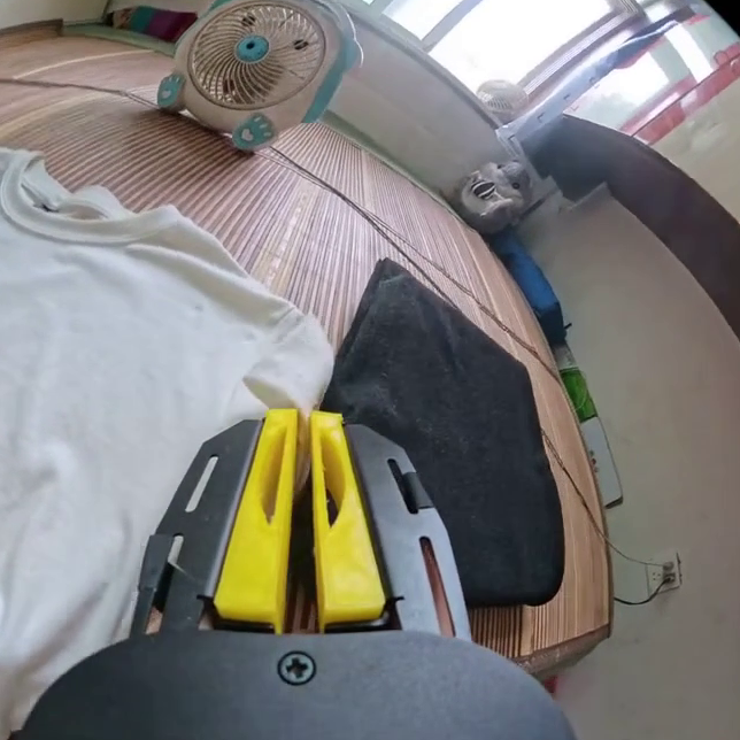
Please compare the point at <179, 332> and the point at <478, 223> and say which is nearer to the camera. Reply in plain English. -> Looks like the point at <179, 332>.
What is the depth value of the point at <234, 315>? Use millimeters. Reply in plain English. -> The camera is 254 millimeters from the point at <234, 315>.
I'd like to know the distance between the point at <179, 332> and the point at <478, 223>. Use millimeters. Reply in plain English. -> Straight line: 1361 millimeters.
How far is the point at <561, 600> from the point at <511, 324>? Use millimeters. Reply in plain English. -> Somewhere around 638 millimeters.
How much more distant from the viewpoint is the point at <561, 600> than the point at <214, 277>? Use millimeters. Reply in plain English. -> by 113 millimeters
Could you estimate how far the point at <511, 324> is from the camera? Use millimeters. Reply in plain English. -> Maybe 815 millimeters.
